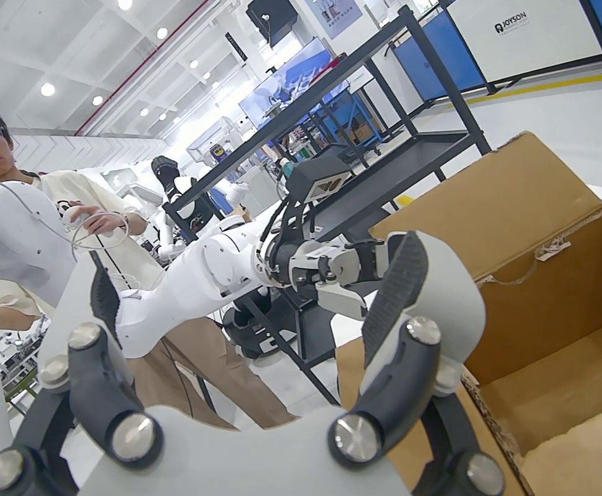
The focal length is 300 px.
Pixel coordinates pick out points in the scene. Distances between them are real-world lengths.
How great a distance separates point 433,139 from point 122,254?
3.294 feet

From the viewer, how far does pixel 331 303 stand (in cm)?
29.1

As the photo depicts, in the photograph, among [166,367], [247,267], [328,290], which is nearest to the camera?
[328,290]

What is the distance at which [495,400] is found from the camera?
41.2 cm

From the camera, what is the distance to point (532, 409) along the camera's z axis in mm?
379

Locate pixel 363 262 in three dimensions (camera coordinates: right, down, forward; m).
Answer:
(0.066, 0.018, 0.347)

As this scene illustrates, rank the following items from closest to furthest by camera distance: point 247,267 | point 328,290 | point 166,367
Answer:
point 328,290
point 247,267
point 166,367

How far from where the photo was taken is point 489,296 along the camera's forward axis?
0.390 meters

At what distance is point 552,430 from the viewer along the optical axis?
1.152ft

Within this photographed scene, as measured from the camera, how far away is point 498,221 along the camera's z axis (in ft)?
1.336

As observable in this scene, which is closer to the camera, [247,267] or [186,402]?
[247,267]

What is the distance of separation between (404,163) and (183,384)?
35.54 inches

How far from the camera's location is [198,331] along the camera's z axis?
2.842ft

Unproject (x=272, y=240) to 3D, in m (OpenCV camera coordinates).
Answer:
(-0.039, -0.007, 0.380)

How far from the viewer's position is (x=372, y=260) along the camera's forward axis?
347 millimetres

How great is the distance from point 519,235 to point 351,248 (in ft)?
0.692

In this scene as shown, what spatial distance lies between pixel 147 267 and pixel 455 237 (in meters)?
0.864

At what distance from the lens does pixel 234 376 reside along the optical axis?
918 millimetres

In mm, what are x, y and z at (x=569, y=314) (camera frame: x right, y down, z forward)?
(327, 83, 398)

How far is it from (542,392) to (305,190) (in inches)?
14.55

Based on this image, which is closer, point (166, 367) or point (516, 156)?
point (516, 156)

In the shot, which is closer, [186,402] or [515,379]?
[515,379]

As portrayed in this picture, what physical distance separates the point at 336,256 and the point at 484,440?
18.6 centimetres
